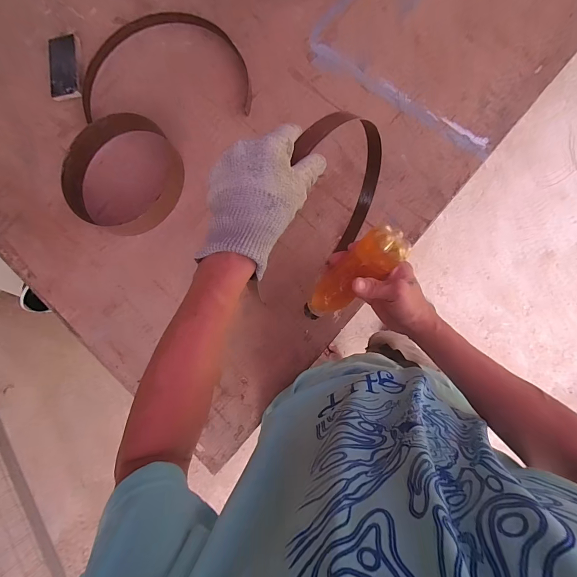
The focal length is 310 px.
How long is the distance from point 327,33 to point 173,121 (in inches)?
14.04

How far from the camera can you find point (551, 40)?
587 mm

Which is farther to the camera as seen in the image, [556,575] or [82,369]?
[82,369]

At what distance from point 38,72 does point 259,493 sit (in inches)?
35.83

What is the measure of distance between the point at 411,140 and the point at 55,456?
5.772 ft

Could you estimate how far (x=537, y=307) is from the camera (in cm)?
124.8

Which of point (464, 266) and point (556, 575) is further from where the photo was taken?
point (464, 266)

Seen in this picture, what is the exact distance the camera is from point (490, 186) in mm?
1329

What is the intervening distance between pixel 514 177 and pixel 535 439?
1.347m

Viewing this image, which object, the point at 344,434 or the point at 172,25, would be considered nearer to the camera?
the point at 344,434

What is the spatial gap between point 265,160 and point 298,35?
55.8 cm

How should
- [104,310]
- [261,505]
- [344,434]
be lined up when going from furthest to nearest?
[104,310] → [344,434] → [261,505]

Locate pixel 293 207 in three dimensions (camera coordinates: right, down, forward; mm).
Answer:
(5, -74, 286)

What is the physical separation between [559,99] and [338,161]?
140.8 cm

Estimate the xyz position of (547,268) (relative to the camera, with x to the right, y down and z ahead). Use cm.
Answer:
(104.8, -8.2, 127.0)

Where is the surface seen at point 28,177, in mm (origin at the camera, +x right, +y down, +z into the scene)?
(-538, -229, 650)

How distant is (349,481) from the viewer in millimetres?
232

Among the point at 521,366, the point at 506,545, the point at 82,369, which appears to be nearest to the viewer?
the point at 506,545

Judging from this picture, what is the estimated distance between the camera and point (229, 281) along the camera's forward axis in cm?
27.4

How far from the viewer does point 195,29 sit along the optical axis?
2.128ft

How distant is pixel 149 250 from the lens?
0.613m

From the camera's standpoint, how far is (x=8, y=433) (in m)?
1.249

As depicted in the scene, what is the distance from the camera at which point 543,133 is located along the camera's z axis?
133.1 cm
